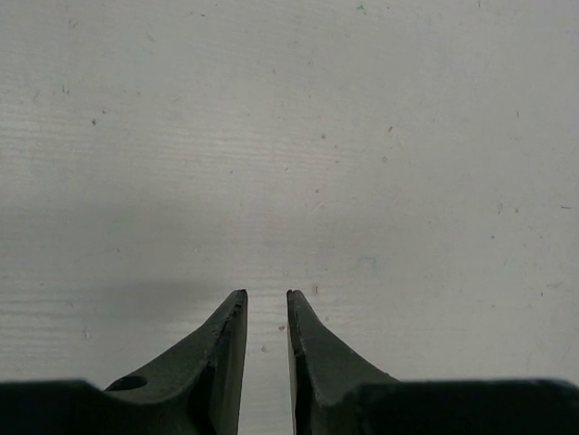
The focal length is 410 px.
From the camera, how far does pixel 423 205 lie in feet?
0.838

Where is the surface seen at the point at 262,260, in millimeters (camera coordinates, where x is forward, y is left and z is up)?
(224, 15, -24)

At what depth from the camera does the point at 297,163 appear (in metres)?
0.227

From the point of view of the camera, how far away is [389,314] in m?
0.252

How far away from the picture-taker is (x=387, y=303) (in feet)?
0.824

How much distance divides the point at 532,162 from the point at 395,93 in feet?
0.393

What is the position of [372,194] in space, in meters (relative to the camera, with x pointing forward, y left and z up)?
(0.243, -0.050, 0.014)

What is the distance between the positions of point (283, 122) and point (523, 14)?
18.8 cm

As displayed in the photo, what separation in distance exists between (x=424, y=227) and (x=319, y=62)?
119 millimetres

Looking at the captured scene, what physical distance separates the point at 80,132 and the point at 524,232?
28.6 centimetres

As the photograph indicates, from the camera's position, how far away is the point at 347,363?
8.2 cm

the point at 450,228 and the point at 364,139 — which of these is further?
the point at 450,228

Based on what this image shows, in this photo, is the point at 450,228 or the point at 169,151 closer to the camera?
the point at 169,151

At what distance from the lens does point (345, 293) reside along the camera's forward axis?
9.50 inches

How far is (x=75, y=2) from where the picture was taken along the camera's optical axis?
0.616ft

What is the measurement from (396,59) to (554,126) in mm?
136

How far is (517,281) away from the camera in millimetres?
285

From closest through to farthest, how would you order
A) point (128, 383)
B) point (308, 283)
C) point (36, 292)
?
point (128, 383), point (36, 292), point (308, 283)

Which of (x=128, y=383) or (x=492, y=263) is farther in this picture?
(x=492, y=263)

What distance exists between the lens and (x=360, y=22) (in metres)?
0.234

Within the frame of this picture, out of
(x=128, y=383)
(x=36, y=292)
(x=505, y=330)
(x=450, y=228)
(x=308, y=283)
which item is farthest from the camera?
(x=505, y=330)

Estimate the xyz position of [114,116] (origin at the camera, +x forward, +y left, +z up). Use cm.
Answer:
(19.6, 8.4, 4.9)

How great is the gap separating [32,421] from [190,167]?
185mm
